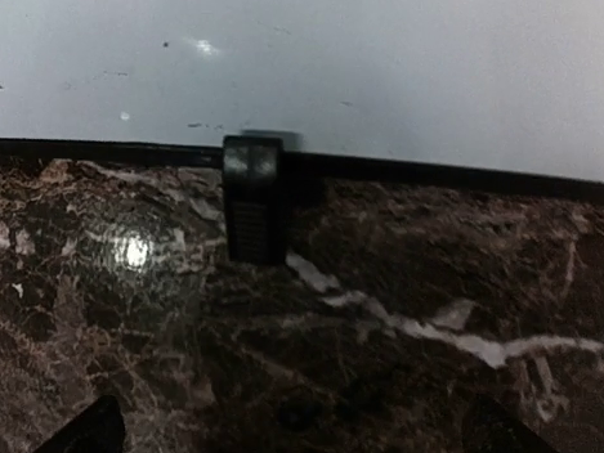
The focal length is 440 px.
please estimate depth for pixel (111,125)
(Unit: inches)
4.1
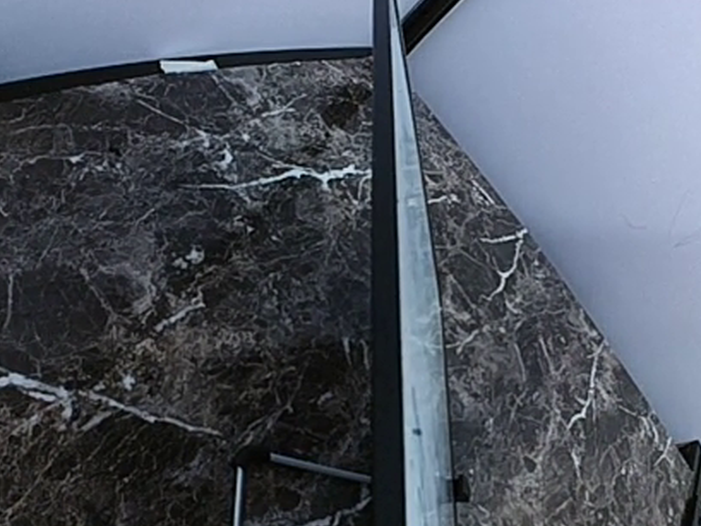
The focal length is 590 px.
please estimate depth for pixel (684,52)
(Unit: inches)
23.8
